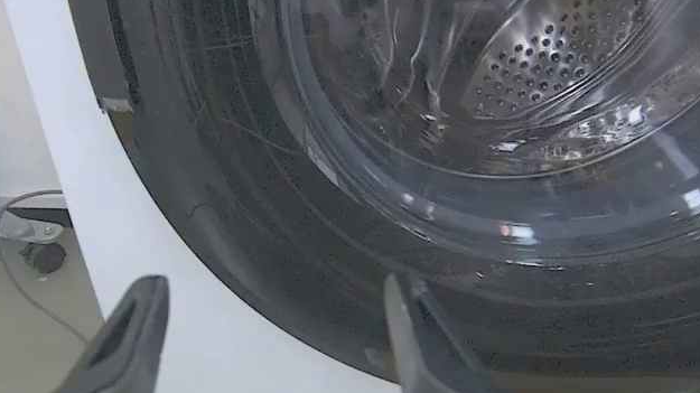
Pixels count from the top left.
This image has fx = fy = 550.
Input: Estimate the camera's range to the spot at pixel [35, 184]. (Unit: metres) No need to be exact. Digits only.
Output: 0.96
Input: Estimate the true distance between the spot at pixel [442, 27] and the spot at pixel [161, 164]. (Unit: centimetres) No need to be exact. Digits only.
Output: 18
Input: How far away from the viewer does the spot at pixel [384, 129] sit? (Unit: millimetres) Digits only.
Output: 352
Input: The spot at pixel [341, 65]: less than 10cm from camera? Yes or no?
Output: No.
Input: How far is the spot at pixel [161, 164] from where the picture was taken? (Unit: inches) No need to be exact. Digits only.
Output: 12
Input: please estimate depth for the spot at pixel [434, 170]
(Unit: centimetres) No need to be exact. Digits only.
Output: 36
